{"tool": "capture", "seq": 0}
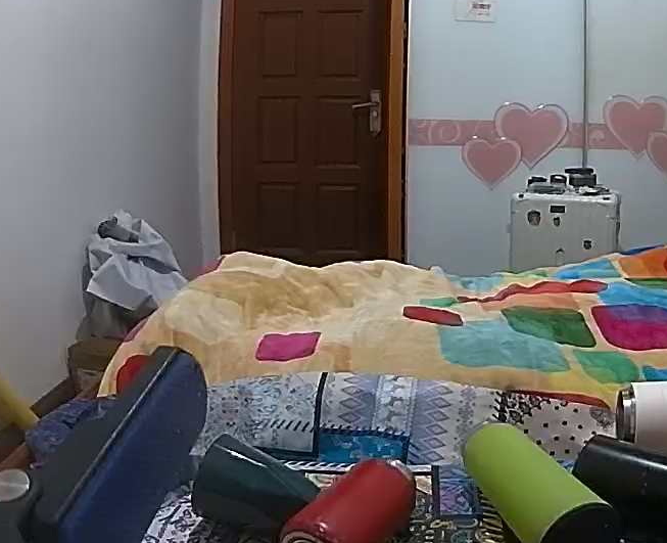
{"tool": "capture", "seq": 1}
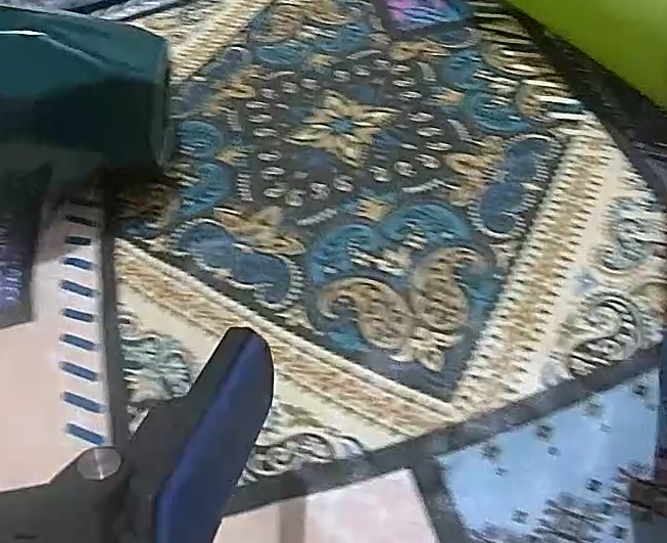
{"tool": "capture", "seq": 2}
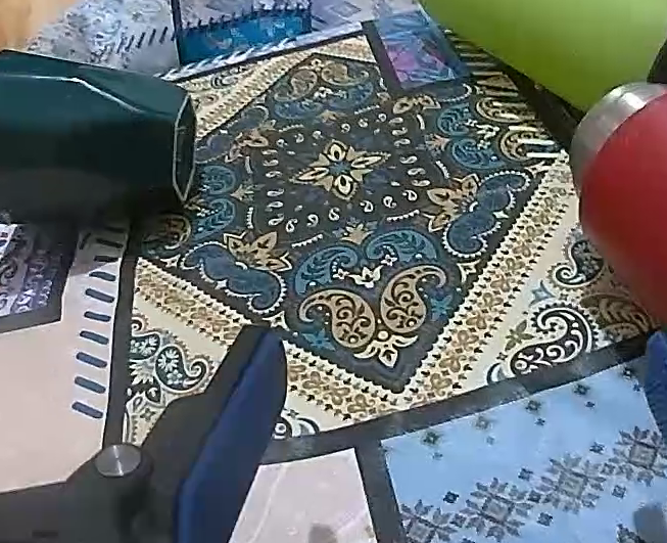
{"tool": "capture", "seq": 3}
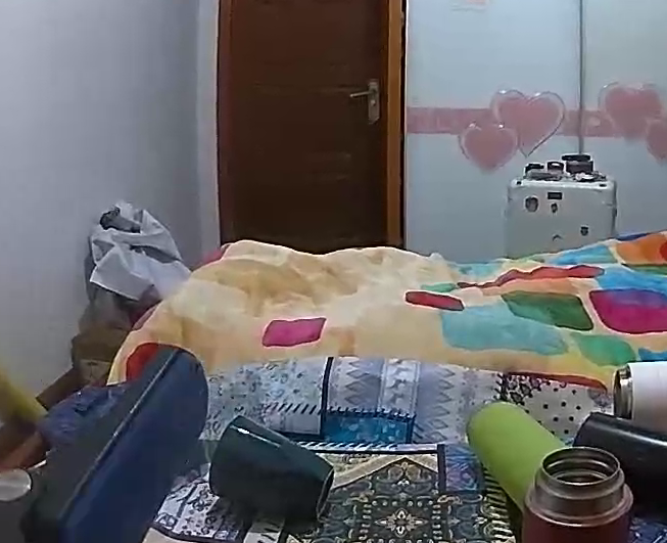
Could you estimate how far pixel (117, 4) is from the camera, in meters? 2.04 m
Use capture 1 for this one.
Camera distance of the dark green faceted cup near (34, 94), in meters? 0.17 m
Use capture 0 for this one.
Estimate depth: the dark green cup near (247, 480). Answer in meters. 0.45 m
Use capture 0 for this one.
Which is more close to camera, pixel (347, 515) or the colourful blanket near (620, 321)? pixel (347, 515)
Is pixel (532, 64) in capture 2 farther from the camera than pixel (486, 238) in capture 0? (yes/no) no
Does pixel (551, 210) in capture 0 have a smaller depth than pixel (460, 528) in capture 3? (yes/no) no
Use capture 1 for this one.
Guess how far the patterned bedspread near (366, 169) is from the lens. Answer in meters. 0.21 m
